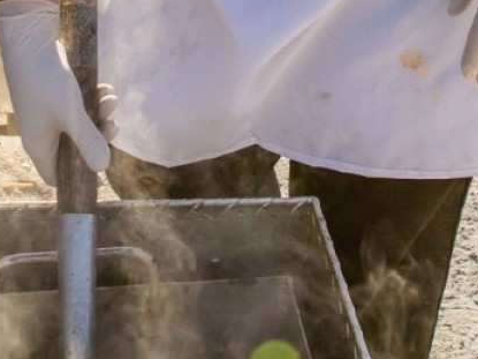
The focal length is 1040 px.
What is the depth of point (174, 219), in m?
1.013
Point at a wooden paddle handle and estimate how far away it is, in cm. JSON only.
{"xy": [80, 49], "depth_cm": 96.9}
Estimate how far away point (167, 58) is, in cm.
114.2
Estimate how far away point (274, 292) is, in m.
1.035
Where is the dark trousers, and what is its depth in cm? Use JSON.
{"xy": [362, 241], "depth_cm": 124.0}
